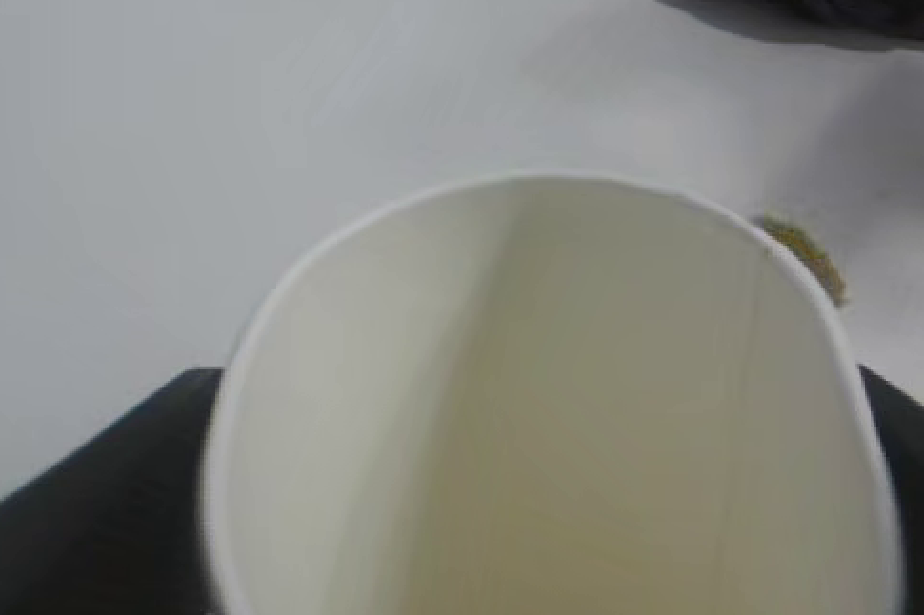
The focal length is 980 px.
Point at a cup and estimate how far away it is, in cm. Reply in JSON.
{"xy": [543, 436], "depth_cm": 14.6}
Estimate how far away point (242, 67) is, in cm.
36.1
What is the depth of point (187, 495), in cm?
10.2
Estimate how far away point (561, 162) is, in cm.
35.2
